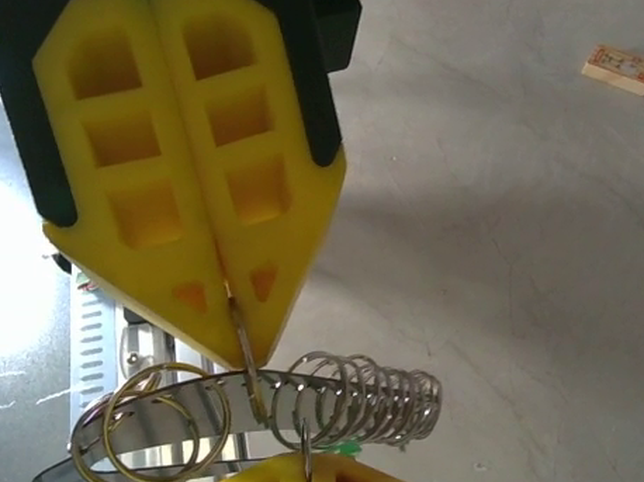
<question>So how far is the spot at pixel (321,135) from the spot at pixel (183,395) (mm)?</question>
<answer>Best guess: 56 mm.</answer>
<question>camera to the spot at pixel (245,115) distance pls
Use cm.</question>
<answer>Its depth is about 9.3 cm.</answer>
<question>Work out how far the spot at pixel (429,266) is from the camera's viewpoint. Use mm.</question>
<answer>About 464 mm from the camera.</answer>
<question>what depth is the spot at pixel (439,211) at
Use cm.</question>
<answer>Maybe 48.7 cm.</answer>
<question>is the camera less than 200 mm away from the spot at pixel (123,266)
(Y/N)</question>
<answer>Y</answer>
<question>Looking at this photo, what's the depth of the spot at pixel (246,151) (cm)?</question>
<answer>It's roughly 9.0 cm from the lens.</answer>
